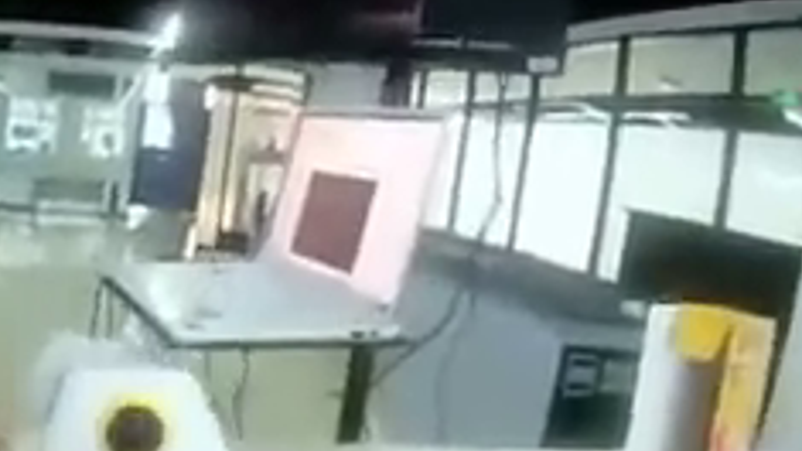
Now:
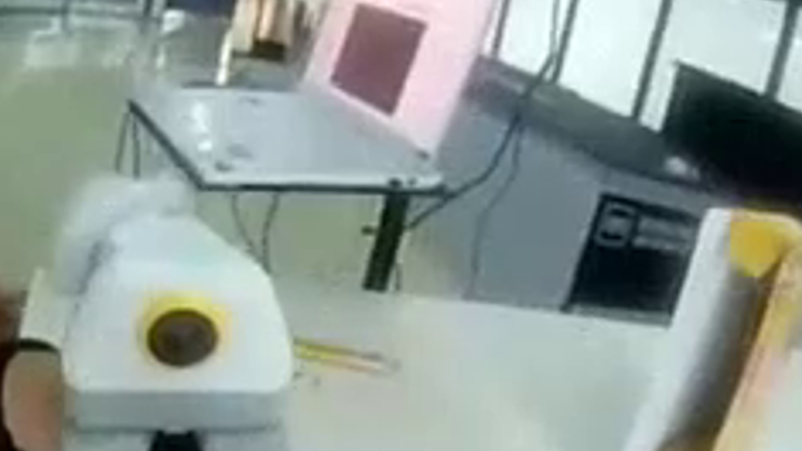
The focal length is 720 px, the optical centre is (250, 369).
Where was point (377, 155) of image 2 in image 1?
[338, 310]
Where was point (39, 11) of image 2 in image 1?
[9, 208]
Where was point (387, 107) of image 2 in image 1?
[345, 267]
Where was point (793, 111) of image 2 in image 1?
[742, 235]
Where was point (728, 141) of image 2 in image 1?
[682, 275]
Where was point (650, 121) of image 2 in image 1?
[606, 272]
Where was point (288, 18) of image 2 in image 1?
[249, 208]
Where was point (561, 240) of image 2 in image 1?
[528, 396]
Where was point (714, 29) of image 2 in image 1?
[660, 171]
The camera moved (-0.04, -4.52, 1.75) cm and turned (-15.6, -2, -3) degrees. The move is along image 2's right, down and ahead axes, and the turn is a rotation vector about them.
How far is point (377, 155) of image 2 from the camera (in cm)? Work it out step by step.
In image 1: (338, 310)
Lens distortion: too large to triangulate
Depth ~ 73.5 cm
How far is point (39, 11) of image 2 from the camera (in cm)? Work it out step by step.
In image 1: (9, 208)
Lens distortion: too large to triangulate
Depth ~ 420.0 cm
